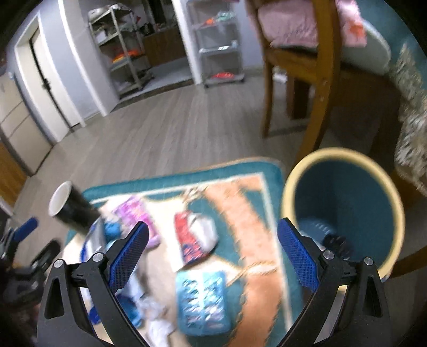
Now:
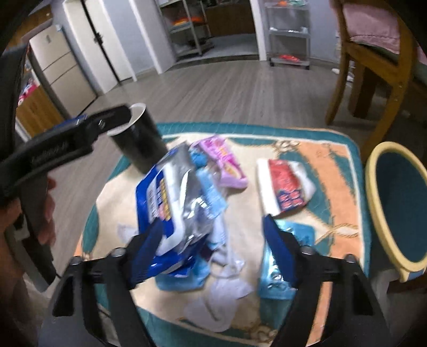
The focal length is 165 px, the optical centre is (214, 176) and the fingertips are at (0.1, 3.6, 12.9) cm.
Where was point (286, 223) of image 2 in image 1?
[191, 273]
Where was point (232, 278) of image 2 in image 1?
[159, 319]
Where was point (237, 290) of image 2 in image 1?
[165, 328]
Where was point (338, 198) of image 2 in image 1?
[250, 237]
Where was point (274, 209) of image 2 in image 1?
[180, 262]
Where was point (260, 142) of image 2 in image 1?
[169, 195]
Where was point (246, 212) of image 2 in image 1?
[163, 265]
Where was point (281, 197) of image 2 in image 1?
[185, 250]
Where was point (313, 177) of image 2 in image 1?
[219, 222]
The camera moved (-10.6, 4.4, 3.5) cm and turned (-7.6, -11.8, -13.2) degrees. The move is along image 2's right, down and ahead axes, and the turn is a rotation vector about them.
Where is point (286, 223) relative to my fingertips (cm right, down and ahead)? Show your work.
Same point in image 1: (191, 273)
Lens distortion: too large to triangulate
Depth ≈ 18.9 cm
Right of the camera ≈ 9.2 cm
Down from the camera ≈ 6.0 cm
From the fingertips = (right, down, depth) − fingertips = (9.2, 6.0, 18.9) − (0.1, 3.6, 12.9) = (9.1, 2.4, 6.0) cm
Would closing now pinch that exact spot? no
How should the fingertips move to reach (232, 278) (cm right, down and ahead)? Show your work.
Same point in image 1: (159, 319)
Lens distortion: too large to triangulate
Depth ≈ 16.7 cm
Right of the camera ≈ 2.1 cm
Down from the camera ≈ 12.1 cm
From the fingertips = (right, down, depth) − fingertips = (2.1, 12.1, 16.7) − (0.1, 3.6, 12.9) = (2.0, 8.5, 3.8) cm
Would closing now pinch that exact spot? no
